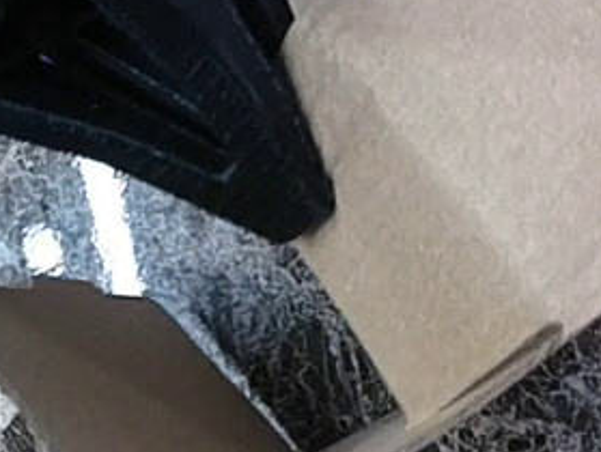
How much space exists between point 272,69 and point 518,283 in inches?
1.95

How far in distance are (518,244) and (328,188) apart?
0.102 feet

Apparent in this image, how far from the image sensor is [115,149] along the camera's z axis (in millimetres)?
120

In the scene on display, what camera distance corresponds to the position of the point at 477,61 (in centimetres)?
10.8

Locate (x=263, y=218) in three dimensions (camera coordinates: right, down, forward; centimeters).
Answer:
(-0.6, -0.1, 11.9)

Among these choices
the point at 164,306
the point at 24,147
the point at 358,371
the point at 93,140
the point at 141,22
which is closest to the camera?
the point at 141,22

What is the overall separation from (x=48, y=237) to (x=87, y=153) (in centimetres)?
11.9

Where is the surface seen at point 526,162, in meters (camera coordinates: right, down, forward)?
(0.034, -0.009, 0.106)

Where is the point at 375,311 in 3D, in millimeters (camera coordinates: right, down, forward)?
(12, 13, 116)

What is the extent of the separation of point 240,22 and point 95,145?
1.35 inches

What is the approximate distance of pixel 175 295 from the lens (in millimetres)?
212

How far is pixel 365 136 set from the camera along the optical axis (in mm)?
114

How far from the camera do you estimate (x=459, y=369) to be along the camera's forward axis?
110 mm

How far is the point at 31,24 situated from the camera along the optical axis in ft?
0.402

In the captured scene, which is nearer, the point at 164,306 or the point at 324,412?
the point at 324,412

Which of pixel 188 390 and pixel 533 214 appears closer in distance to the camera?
pixel 533 214

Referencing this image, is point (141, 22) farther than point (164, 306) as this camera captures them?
No

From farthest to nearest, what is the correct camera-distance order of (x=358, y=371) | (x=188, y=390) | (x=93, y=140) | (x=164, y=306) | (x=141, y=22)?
(x=164, y=306) → (x=358, y=371) → (x=188, y=390) → (x=93, y=140) → (x=141, y=22)

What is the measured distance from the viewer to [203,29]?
0.323 feet

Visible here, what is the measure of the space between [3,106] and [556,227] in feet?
0.298

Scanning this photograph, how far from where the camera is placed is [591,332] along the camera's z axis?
0.177 m

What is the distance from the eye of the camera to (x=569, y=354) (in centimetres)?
17.8
